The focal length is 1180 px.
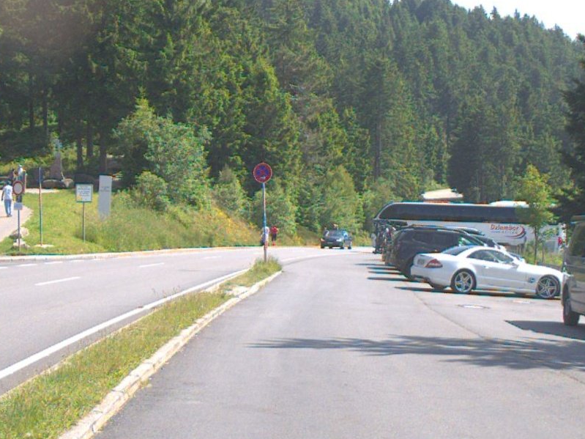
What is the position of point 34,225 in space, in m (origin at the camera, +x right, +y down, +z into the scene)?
(-12.74, 0.28, 57.85)

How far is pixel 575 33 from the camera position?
47.1m

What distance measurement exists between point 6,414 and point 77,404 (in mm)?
855

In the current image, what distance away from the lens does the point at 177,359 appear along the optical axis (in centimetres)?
1294

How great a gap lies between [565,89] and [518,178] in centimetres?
679

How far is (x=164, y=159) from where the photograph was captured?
79186mm

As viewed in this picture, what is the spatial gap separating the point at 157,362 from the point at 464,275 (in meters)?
21.7

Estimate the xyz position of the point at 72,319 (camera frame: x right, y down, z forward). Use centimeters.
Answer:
(-333, 144, 1771)

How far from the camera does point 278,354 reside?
548 inches

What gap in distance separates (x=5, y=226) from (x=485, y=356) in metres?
46.8

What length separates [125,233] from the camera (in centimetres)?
6192

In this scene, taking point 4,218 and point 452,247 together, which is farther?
point 4,218

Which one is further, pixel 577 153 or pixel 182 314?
pixel 577 153

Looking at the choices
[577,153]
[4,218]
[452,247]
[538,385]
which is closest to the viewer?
[538,385]

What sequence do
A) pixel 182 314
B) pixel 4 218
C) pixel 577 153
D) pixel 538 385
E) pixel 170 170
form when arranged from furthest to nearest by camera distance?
pixel 170 170
pixel 4 218
pixel 577 153
pixel 182 314
pixel 538 385

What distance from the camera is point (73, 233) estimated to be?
191 ft

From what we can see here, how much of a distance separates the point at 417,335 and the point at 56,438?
33.7 feet

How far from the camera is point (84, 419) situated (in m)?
8.42

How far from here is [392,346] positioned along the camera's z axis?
15.4 metres

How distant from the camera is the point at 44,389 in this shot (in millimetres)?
9372

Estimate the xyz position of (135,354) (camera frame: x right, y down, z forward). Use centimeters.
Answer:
(-160, 131, 1200)

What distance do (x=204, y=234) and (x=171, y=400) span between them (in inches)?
2742
